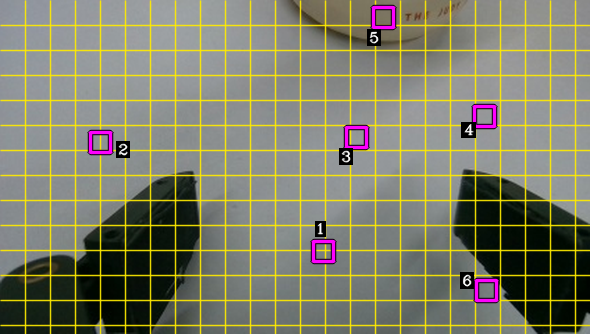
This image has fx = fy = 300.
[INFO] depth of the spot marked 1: 11 centimetres
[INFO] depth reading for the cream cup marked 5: 13 centimetres
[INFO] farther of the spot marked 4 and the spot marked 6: The spot marked 4
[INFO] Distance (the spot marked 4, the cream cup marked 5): 7 centimetres
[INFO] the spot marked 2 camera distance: 12 centimetres
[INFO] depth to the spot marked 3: 13 centimetres
